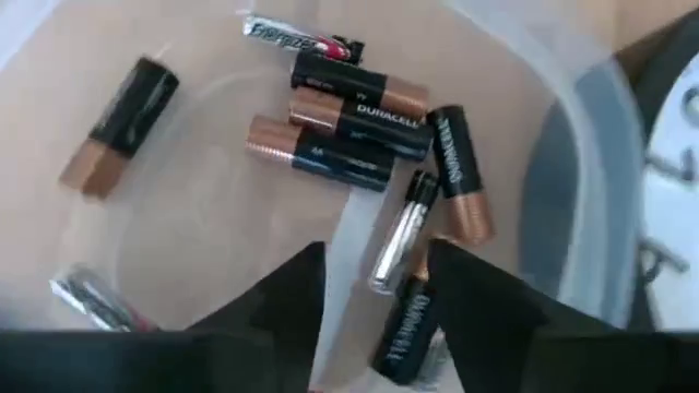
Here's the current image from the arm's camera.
| end effector line-up move for the silver battery located at [403, 231] | right 0.9 centimeters, up 0.2 centimeters |
